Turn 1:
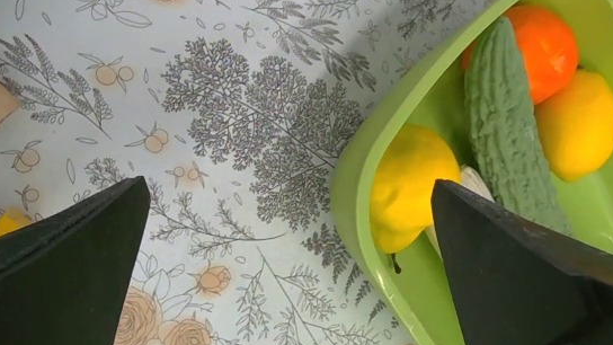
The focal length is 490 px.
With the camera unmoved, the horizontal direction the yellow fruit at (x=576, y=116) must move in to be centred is left.
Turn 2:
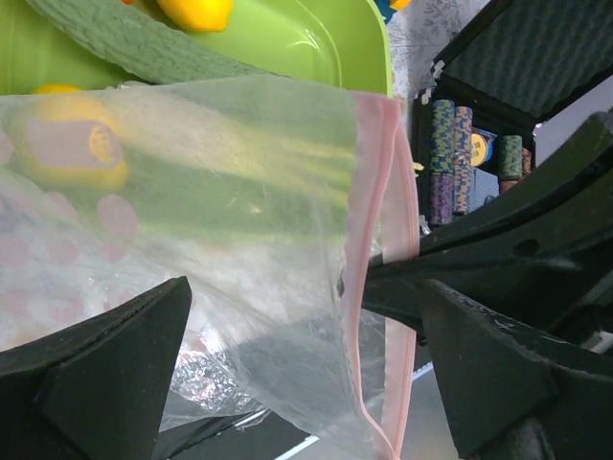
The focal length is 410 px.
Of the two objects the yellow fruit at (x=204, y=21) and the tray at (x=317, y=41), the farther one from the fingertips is the tray.
